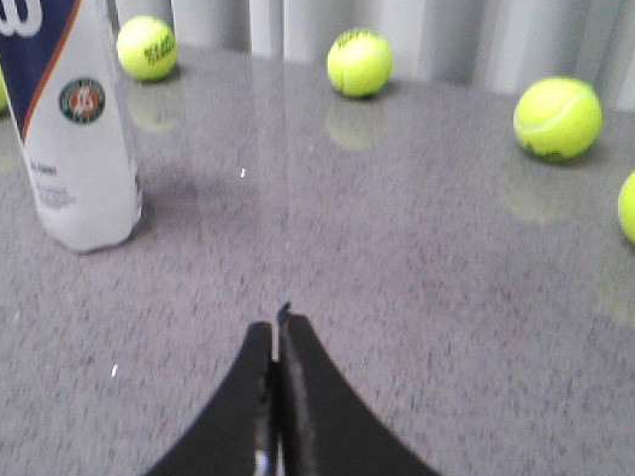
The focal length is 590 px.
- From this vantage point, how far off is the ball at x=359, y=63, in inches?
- About 23.8 inches.
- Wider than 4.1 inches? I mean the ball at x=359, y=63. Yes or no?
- No.
